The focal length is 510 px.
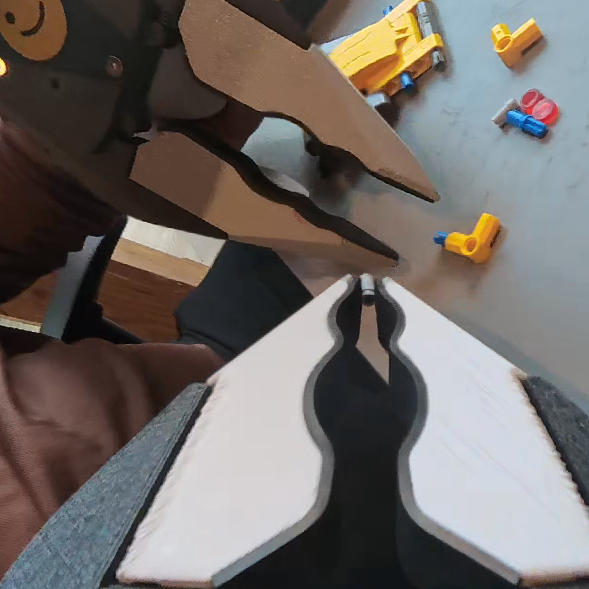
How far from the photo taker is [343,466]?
24.1 cm

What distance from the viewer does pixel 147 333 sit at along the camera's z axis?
46.93 inches

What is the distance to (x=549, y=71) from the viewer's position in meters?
0.175

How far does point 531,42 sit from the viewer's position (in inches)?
7.18

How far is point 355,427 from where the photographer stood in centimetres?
24.2

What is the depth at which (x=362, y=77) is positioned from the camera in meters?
0.237

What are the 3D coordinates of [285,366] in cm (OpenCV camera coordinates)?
(-0.1, 1.5, 10.0)

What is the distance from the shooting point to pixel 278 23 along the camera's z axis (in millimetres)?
170

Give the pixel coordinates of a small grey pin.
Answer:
(367,292)

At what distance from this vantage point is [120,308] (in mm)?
1140
